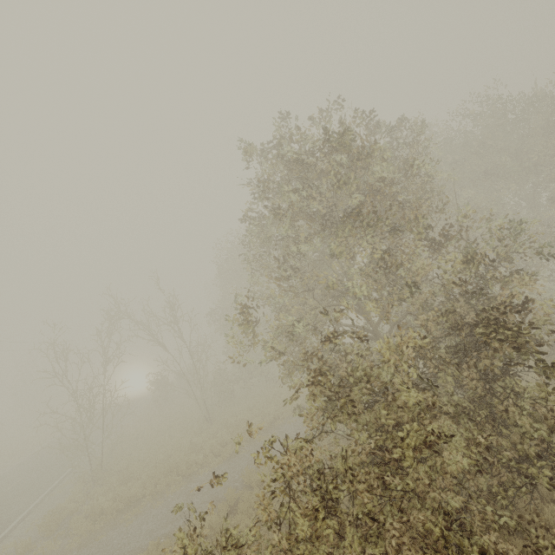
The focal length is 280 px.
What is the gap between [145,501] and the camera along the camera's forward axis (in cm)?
1251

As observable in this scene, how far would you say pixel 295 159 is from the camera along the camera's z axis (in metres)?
7.51

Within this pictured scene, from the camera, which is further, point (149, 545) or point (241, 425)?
point (241, 425)

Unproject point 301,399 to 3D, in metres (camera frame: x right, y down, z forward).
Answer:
(1.69, 8.62, 19.62)

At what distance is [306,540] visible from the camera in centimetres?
454

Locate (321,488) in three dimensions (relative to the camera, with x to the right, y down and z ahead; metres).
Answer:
(0.68, 3.29, 4.32)

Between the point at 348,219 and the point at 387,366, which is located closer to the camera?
the point at 387,366

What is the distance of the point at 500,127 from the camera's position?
1540 cm

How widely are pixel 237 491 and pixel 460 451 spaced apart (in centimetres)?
1004

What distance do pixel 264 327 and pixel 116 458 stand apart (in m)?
12.9

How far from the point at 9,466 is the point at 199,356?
20950 mm

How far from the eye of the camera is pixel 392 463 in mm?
4754

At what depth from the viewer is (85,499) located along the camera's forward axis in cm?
1391

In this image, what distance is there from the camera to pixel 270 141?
29.7 feet

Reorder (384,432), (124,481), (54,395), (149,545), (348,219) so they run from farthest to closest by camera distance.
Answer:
(54,395) > (124,481) > (149,545) > (348,219) > (384,432)

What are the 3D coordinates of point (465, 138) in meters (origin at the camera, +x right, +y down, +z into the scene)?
(12.23, -9.07, 18.08)

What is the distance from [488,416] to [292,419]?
12.5 metres

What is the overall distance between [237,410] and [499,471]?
17.7 m

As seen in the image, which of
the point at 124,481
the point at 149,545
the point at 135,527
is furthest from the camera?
the point at 124,481

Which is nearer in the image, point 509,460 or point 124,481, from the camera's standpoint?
point 509,460

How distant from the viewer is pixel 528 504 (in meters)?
5.52
